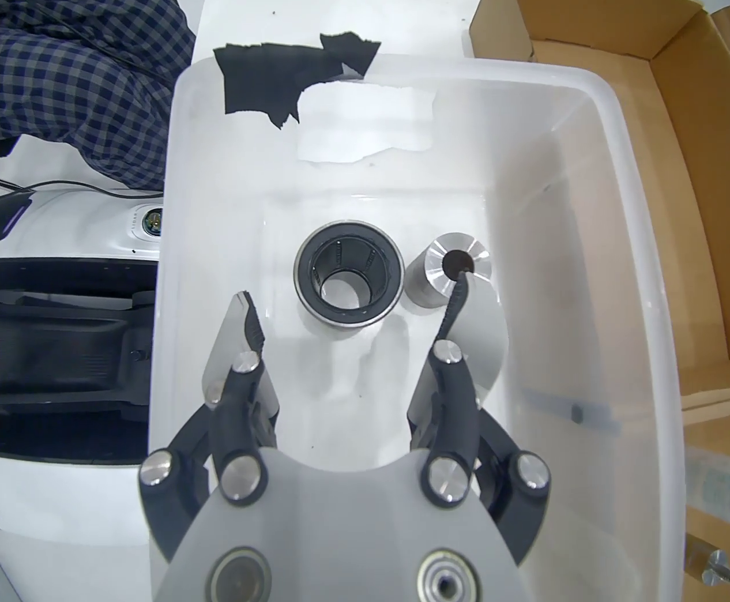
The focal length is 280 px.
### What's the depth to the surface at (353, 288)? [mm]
191 millimetres from the camera.

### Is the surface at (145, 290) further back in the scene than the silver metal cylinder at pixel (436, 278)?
yes

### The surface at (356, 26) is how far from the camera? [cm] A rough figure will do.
Looks like 22 centimetres.

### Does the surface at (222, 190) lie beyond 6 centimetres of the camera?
yes

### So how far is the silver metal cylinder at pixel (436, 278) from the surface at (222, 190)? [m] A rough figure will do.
Roughly 0.13 metres.

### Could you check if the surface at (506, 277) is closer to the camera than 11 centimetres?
no

